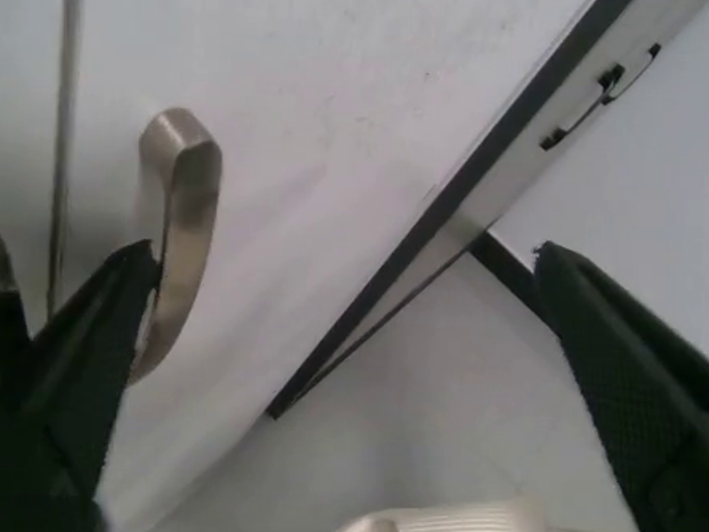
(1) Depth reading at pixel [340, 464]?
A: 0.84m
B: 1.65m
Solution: A
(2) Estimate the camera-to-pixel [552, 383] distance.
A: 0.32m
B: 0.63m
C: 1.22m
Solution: C
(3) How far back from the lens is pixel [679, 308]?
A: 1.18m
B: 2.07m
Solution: A
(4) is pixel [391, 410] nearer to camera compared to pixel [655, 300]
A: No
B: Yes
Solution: B
